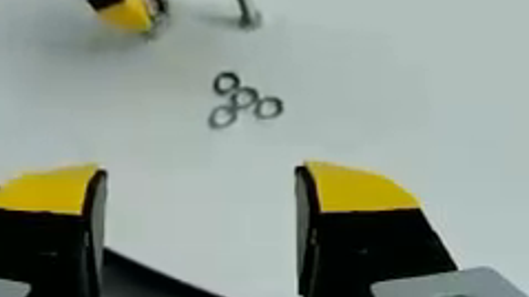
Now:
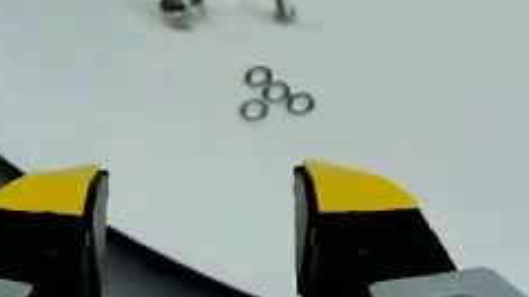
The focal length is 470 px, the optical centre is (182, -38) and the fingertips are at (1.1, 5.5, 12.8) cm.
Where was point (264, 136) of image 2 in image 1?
[233, 142]
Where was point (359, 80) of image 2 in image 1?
[327, 82]
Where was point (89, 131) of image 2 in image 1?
[64, 145]
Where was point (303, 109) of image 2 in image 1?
[271, 113]
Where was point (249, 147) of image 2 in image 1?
[220, 154]
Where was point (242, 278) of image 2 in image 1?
[229, 287]
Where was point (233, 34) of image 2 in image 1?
[199, 42]
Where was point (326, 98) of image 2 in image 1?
[294, 102]
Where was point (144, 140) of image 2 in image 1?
[118, 152]
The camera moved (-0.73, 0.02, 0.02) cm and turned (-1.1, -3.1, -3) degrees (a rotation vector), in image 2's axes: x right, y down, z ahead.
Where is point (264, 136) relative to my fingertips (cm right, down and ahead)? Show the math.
Same point in image 1: (233, 142)
Lens distortion: too large to triangulate
Depth by eye: about 28.0 cm
Right of the camera: about 5.2 cm
Down from the camera: about 11.0 cm
From the fingertips = (right, down, depth) - fingertips = (5.2, 11.0, 28.0) - (1.1, 5.5, 12.8) = (4.1, 5.5, 15.2) cm
Between the fingers? no
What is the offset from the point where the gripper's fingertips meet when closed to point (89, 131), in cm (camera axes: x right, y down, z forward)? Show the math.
Same point in image 1: (64, 145)
Lens distortion: too large to triangulate
Depth by eye: about 33.0 cm
Right of the camera: about -6.9 cm
Down from the camera: about 12.6 cm
From the fingertips = (right, down, depth) - fingertips = (-6.9, 12.6, 33.0) - (1.1, 5.5, 12.8) = (-8.0, 7.1, 20.2) cm
Between the fingers? no
